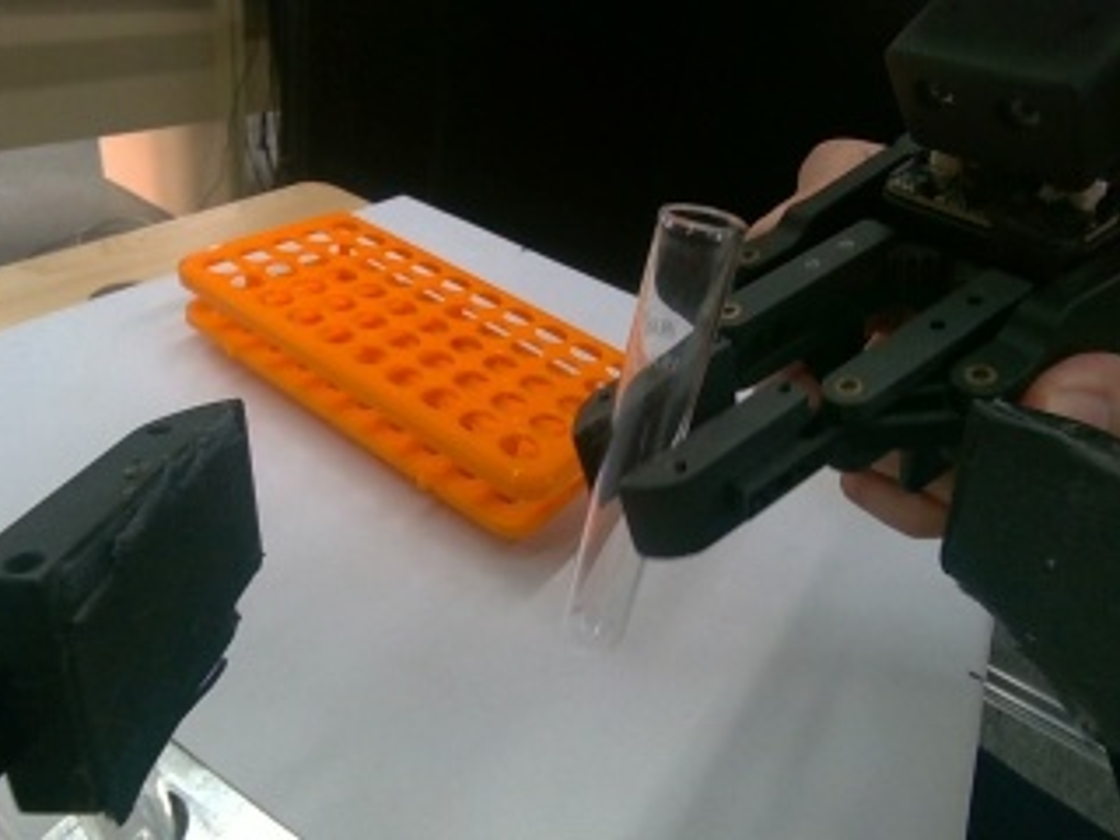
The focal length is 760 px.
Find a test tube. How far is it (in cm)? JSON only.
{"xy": [698, 232], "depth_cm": 12.3}
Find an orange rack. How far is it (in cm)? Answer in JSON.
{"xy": [453, 376], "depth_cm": 35.8}
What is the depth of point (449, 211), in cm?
142.0
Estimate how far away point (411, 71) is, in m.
1.35
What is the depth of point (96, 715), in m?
0.06
